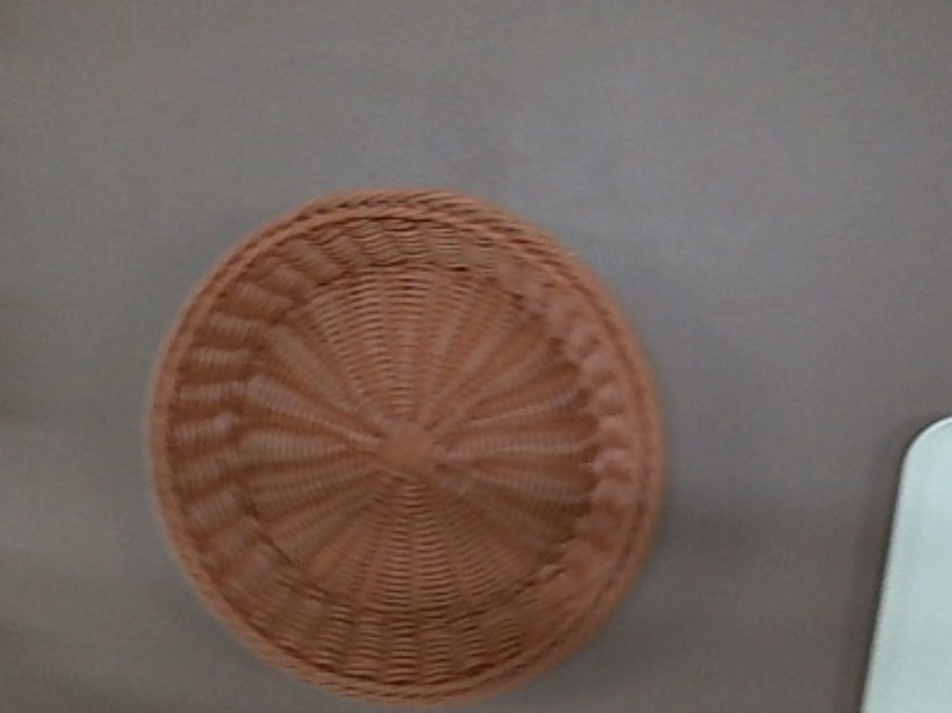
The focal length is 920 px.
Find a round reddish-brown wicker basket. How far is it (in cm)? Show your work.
Pixel: (409, 449)
Edge pixels: (150, 446), (660, 446)
Apparent size = 660 - 150 = 510 px
Actual size: about 29.0 cm
Depth = focal length * actual size / apparent size = 920 * 29.0 / 510 = 52.3 cm
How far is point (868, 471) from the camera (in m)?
0.55
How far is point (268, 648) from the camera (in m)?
0.54
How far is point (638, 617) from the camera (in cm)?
57.6
